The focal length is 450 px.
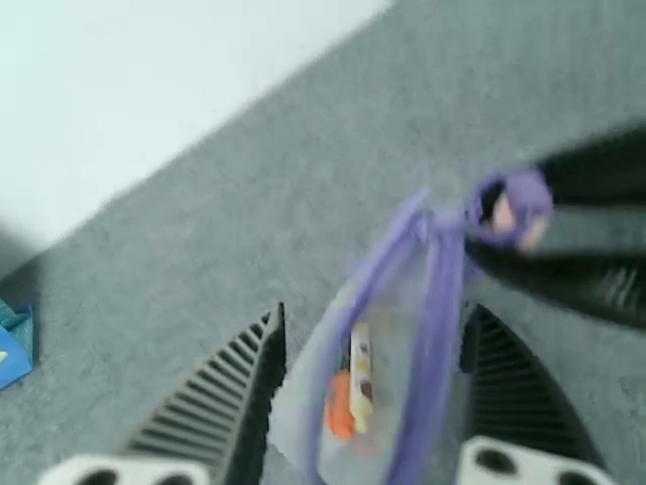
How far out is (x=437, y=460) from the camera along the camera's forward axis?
284 millimetres

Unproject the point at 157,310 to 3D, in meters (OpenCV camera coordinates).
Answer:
(-0.149, 0.060, 0.414)

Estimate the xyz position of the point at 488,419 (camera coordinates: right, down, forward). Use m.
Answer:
(0.031, 0.033, 0.087)

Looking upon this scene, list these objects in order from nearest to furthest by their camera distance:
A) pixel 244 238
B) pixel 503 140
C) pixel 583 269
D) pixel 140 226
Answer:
pixel 583 269, pixel 503 140, pixel 244 238, pixel 140 226

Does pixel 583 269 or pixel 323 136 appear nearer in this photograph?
pixel 583 269

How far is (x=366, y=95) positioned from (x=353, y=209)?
0.454 ft

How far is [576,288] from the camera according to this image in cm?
12.9

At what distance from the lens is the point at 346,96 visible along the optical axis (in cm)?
47.3

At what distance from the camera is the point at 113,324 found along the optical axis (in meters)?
0.423

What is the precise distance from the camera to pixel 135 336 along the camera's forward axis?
40.8 cm

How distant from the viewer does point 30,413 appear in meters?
0.404

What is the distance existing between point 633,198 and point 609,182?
1.1cm

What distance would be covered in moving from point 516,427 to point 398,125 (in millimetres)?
377

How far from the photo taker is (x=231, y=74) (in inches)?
20.03

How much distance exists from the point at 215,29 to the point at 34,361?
0.370m

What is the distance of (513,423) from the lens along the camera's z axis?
0.279ft
